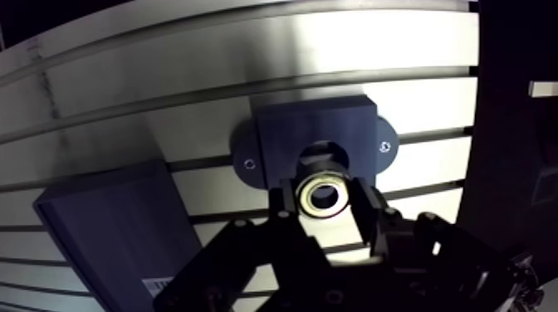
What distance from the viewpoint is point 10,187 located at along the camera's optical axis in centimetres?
24.7

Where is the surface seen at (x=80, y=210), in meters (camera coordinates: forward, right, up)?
(0.242, -0.163, -0.045)

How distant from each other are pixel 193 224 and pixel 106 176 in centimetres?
8.2

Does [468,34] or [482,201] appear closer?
[468,34]

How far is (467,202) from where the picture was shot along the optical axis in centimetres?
141.3

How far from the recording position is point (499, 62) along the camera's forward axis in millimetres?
1098

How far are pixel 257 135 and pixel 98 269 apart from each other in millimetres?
216

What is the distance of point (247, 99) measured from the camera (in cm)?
21.0

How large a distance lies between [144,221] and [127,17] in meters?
0.161

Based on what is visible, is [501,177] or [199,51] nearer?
[199,51]

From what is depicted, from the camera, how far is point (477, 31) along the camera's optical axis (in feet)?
0.606

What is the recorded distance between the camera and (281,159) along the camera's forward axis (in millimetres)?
202

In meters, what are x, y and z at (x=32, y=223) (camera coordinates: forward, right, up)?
(0.258, -0.241, -0.066)

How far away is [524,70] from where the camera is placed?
1103 mm

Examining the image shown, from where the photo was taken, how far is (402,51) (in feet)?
0.638

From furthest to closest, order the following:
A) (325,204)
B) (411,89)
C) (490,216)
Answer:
(490,216) > (411,89) > (325,204)

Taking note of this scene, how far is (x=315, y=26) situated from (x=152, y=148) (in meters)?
0.142

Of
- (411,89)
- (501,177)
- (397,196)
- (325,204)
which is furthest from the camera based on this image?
(501,177)

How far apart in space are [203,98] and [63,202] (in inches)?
6.22

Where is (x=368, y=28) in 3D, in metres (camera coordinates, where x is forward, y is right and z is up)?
(0.188, 0.066, 0.085)

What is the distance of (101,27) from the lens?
183mm

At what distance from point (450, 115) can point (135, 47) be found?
23.4cm

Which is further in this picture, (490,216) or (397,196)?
(490,216)
